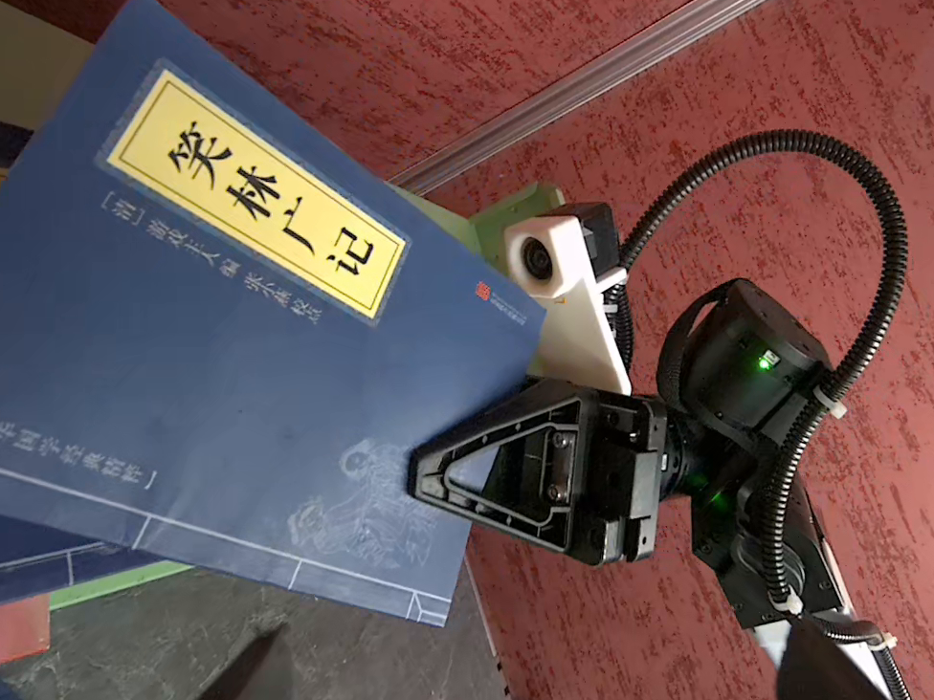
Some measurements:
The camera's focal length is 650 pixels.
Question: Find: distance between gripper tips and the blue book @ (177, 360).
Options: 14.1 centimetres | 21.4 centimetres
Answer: 14.1 centimetres

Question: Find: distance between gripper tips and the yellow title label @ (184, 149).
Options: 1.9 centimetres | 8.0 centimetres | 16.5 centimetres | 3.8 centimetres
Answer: 16.5 centimetres

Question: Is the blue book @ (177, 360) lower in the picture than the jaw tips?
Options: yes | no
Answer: no

